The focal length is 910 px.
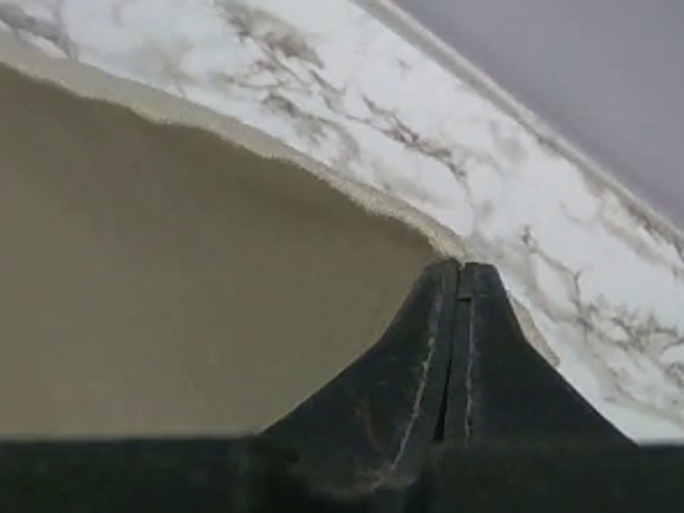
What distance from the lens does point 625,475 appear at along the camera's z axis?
0.107 ft

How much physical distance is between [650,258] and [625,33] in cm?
18.3

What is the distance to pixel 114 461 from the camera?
3.7 centimetres

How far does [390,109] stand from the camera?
0.713 metres

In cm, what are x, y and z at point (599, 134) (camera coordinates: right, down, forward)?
(20.8, -9.8, 70.8)

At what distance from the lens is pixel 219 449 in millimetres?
37

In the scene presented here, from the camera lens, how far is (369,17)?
75.1 cm

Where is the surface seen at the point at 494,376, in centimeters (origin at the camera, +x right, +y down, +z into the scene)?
(1.6, 1.3, 9.6)

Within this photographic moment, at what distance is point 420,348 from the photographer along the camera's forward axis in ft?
0.347

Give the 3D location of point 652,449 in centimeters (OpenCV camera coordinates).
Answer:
(1.2, 0.7, 3.3)

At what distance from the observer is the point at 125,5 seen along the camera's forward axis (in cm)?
71.6

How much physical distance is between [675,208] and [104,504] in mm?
726

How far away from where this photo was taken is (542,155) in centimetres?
71.7

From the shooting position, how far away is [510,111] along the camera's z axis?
2.404ft

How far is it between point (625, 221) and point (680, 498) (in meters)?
0.705
